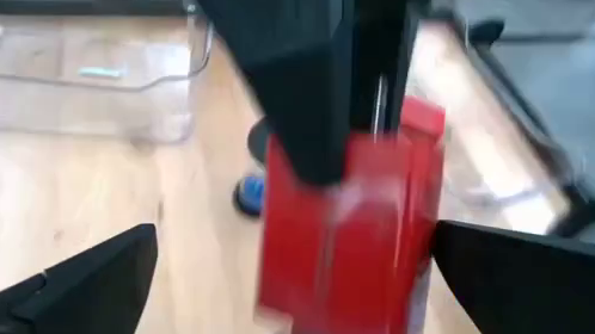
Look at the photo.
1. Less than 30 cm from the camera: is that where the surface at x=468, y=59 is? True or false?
false
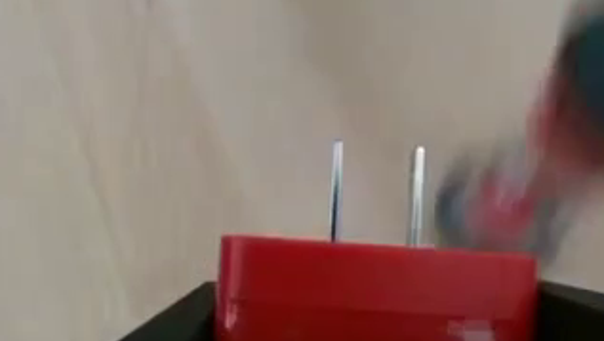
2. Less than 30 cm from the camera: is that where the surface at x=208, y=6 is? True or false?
true
